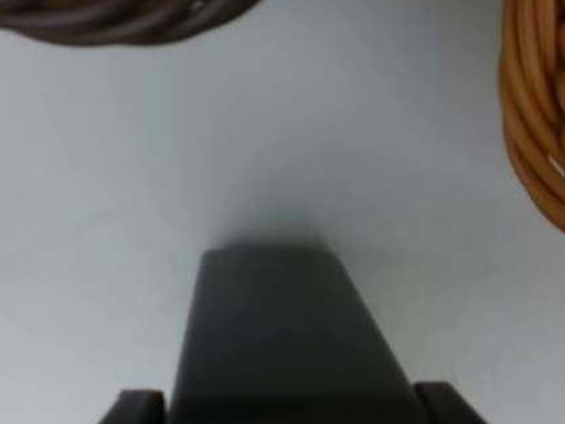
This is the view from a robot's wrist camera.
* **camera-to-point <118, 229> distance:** 200 mm
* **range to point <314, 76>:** 197 mm
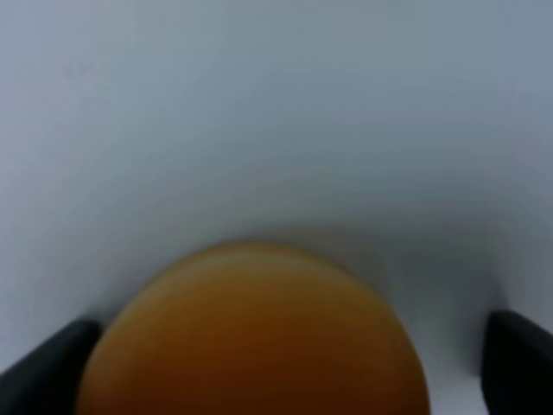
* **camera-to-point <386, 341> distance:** 96 mm
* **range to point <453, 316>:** 127 mm
